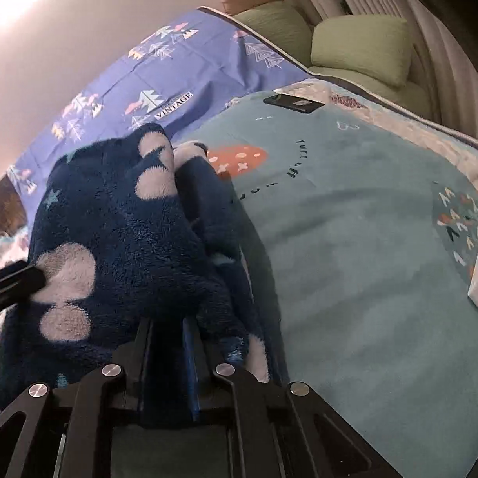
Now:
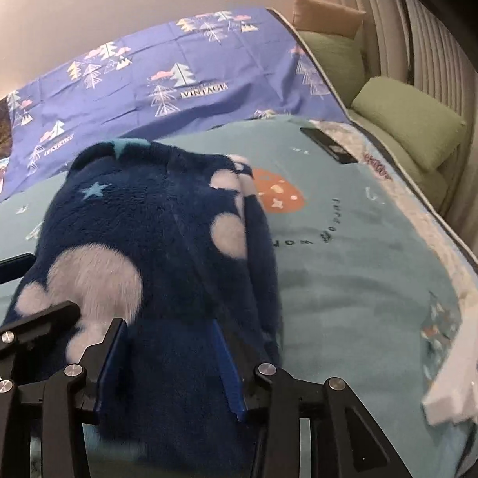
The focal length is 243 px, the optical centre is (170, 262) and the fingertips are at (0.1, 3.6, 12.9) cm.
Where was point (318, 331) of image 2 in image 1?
[300, 254]
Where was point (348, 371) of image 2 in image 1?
[347, 284]
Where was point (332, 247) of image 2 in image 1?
[301, 179]
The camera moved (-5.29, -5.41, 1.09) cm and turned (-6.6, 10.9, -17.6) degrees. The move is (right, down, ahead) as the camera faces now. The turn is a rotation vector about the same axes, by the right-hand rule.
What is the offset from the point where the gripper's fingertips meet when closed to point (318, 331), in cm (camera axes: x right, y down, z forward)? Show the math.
Same point in image 1: (300, 254)
Lens distortion: too large to triangulate
Depth by eye: about 15.8 cm
Right of the camera: about 11.5 cm
Down from the camera: about 5.3 cm
Offset = (right, down, depth) - fingertips = (11.5, 5.3, 15.8) - (0.1, 3.6, 12.9) = (11.4, 1.7, 2.9) cm
Would closing now pinch that exact spot? no
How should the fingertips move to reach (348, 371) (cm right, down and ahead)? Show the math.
Same point in image 1: (347, 284)
Lens distortion: too large to triangulate
Depth by eye: about 13.2 cm
Right of the camera: about 13.3 cm
Down from the camera: about 8.2 cm
Offset = (right, down, depth) - fingertips = (13.3, 8.2, 13.2) - (0.1, 3.6, 12.9) = (13.2, 4.6, 0.3) cm
Would closing now pinch that exact spot? no
